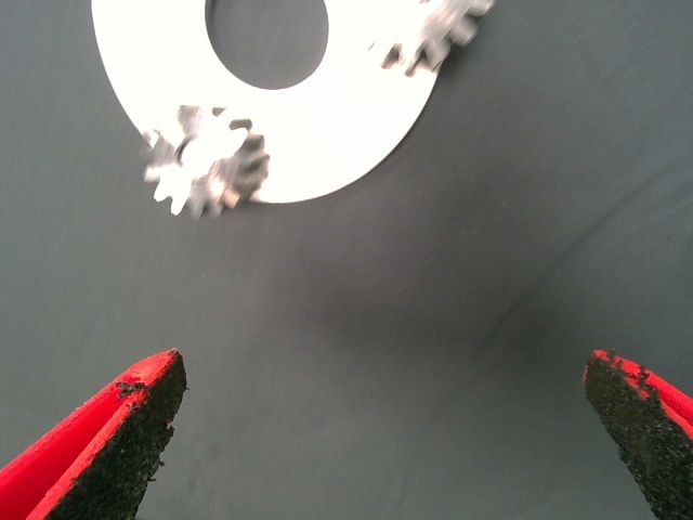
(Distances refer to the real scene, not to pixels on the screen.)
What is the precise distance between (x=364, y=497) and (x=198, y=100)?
0.755ft

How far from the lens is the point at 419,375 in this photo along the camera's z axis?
215 mm

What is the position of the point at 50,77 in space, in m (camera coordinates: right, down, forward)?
(-0.130, -0.076, 0.176)

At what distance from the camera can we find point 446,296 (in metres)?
0.199

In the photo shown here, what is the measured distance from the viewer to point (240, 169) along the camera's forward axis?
0.152 meters

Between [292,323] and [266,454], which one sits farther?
[266,454]

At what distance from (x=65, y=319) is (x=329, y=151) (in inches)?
6.64

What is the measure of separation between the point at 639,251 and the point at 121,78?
0.236m

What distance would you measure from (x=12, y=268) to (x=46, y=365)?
0.058 meters

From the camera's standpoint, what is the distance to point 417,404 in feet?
0.724

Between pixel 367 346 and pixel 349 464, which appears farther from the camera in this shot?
pixel 349 464

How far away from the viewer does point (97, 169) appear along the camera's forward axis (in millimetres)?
188

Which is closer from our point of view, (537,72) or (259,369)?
(537,72)

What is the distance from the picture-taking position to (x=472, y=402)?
217mm

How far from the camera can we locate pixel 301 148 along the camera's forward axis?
0.566 feet

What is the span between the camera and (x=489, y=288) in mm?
196

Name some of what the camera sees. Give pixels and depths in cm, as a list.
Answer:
- plate (347, 130): 16.9 cm

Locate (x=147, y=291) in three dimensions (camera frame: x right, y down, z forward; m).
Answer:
(-0.104, 0.019, 0.209)
